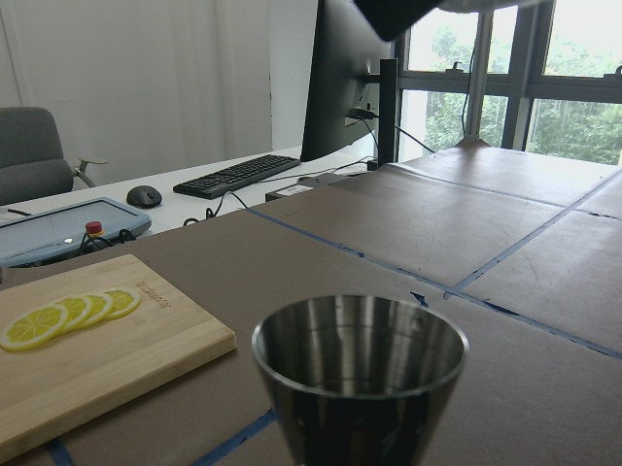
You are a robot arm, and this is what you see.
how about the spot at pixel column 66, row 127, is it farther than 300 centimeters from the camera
nope
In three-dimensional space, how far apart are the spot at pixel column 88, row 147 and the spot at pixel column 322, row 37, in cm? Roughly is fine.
197 centimeters
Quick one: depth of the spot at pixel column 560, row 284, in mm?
531 millimeters
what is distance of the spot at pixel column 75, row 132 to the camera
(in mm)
2335 millimeters
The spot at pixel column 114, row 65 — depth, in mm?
2384 millimeters
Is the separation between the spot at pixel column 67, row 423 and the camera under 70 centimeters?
yep
